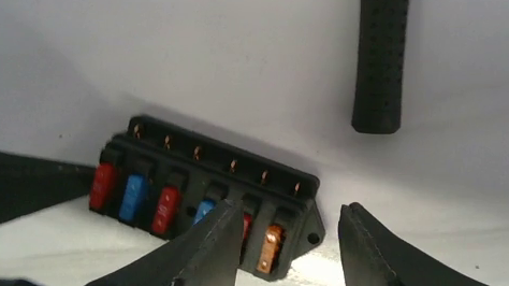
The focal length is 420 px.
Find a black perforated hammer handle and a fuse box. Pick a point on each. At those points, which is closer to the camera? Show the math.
Black perforated hammer handle: pixel (384, 1), depth ≈ 16.0 cm
Fuse box: pixel (162, 173), depth ≈ 19.1 cm
Depths: 16.0 < 19.1
Answer: black perforated hammer handle
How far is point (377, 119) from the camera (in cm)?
17.0
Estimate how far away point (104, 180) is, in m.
0.191
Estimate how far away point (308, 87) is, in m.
0.185
